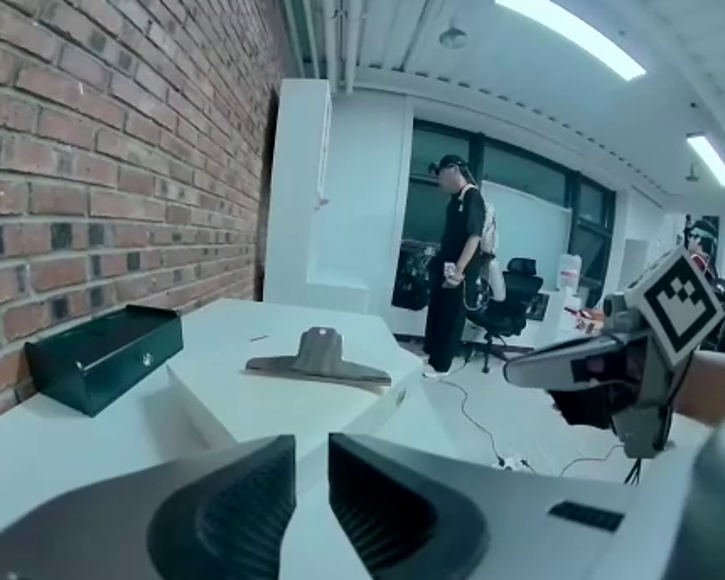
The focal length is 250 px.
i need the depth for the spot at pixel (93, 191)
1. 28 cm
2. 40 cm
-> 1.
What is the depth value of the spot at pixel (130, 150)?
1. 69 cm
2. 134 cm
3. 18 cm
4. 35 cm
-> 4.
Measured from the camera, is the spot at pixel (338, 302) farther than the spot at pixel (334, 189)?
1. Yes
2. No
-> 2.
